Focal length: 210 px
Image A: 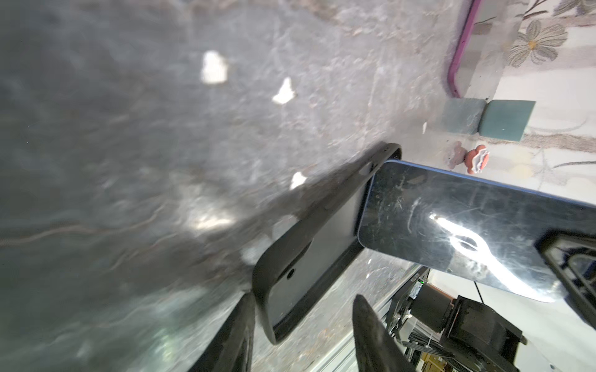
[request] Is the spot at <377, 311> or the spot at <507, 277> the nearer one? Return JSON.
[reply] {"result": "spot at <507, 277>"}
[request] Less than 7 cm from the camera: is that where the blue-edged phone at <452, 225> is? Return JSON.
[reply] {"result": false}
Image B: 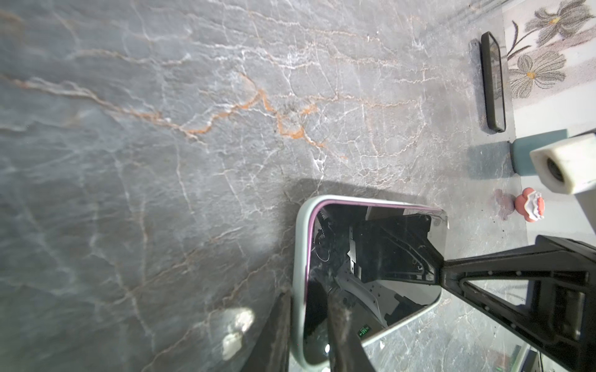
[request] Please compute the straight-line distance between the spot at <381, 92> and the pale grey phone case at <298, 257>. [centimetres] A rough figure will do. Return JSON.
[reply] {"result_cm": 13}
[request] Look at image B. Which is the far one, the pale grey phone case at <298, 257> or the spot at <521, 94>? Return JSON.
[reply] {"result": "spot at <521, 94>"}
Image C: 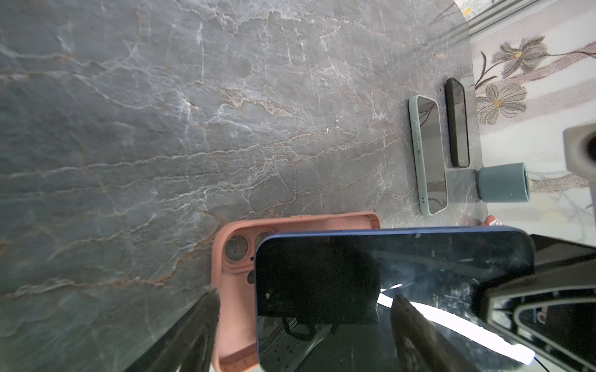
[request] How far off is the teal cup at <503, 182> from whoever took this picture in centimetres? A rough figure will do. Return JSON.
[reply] {"result_cm": 42}
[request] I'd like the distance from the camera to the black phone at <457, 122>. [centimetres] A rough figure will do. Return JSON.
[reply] {"result_cm": 37}
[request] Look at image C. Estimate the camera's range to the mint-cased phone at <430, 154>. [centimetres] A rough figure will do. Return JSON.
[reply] {"result_cm": 28}
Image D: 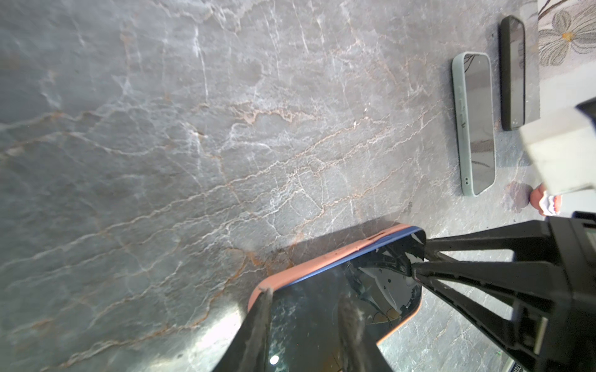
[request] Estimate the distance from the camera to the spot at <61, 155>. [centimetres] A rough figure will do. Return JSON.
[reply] {"result_cm": 7}
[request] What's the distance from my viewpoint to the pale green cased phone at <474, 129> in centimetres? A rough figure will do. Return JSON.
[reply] {"result_cm": 23}
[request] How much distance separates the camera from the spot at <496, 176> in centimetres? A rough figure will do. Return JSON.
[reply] {"result_cm": 30}
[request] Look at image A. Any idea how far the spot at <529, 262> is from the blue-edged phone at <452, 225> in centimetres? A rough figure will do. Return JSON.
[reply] {"result_cm": 5}
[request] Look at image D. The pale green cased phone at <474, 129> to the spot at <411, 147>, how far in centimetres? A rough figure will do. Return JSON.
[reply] {"result_cm": 11}
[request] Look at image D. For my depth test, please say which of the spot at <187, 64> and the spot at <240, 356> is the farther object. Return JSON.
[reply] {"result": "spot at <187, 64>"}
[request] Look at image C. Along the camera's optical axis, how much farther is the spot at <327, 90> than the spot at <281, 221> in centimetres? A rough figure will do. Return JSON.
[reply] {"result_cm": 4}
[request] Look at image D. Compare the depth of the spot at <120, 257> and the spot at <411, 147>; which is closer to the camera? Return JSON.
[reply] {"result": "spot at <120, 257>"}
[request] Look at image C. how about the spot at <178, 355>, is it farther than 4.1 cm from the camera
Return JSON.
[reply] {"result": true}
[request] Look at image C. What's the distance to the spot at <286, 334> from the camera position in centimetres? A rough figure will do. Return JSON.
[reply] {"result_cm": 11}
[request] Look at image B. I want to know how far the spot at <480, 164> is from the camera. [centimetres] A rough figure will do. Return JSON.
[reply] {"result_cm": 30}
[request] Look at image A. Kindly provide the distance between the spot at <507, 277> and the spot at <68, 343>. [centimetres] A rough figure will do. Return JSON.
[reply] {"result_cm": 23}
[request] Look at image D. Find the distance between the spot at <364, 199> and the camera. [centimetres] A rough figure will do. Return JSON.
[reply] {"result_cm": 16}
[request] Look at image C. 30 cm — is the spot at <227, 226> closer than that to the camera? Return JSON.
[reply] {"result": true}
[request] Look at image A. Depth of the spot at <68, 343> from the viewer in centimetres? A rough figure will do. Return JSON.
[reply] {"result_cm": 6}
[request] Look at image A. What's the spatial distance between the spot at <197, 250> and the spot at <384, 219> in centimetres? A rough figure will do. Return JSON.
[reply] {"result_cm": 13}
